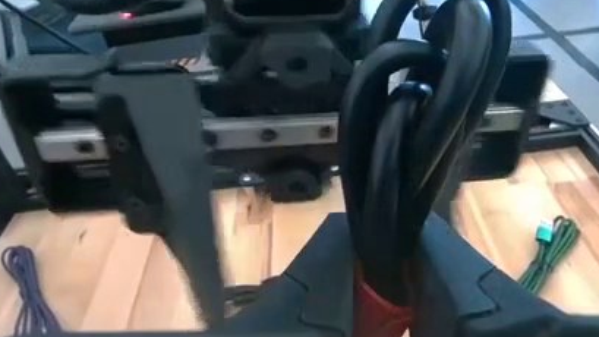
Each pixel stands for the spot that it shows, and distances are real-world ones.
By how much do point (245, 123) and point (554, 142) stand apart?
530 mm

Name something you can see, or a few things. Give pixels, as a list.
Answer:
- bundled black cable (425,75)

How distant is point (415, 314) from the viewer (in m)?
0.08

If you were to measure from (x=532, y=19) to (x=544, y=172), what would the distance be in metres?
2.69

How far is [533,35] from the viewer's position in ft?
8.67

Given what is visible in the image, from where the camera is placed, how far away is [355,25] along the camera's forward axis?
0.552 ft

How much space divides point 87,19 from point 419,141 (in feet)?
3.40

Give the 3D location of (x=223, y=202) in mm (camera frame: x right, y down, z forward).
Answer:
(-91, 41, 585)

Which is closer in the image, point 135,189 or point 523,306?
point 523,306

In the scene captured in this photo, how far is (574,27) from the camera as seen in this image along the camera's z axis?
2.66m

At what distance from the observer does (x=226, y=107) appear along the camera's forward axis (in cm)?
16.7

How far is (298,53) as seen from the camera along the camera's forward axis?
0.16m

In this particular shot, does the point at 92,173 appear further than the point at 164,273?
No

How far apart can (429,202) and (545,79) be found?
0.11 meters

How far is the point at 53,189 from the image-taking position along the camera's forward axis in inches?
6.77

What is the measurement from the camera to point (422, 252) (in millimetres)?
83

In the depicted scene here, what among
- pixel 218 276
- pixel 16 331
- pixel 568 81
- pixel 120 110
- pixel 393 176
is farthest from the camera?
pixel 568 81

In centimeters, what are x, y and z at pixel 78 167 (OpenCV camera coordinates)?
(-8.0, 0.0, 17.6)
